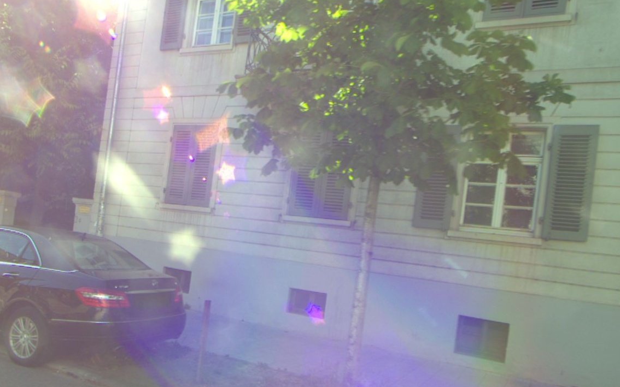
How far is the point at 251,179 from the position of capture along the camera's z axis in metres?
10.8

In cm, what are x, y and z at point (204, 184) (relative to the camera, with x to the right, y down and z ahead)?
(-222, -19, 1122)

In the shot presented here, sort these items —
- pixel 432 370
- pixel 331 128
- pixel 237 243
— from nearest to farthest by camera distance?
1. pixel 331 128
2. pixel 432 370
3. pixel 237 243

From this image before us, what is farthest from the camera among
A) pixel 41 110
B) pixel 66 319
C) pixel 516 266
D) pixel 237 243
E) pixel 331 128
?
pixel 41 110

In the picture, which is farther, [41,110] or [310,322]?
[41,110]

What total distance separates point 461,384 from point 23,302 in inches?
224

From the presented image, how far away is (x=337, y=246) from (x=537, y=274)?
3229mm

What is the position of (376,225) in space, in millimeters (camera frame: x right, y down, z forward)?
(650, 316, 5490)

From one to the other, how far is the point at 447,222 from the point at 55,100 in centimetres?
893

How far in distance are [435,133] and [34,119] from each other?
1163 cm

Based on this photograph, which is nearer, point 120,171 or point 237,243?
point 237,243

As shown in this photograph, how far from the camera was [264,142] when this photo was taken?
19.2 ft

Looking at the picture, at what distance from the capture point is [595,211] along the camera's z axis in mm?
8428

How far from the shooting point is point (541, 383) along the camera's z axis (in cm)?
824

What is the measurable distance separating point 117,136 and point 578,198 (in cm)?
935

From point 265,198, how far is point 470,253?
3.86 m

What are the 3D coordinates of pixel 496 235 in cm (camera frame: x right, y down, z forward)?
(295, 67, 903)

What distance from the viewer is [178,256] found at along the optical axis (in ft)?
36.6

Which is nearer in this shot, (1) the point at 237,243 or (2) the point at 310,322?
(2) the point at 310,322

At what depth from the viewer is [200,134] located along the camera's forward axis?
37.7 ft

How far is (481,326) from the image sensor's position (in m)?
8.92

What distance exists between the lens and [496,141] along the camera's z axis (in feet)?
14.2

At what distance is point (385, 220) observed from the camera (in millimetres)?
9580
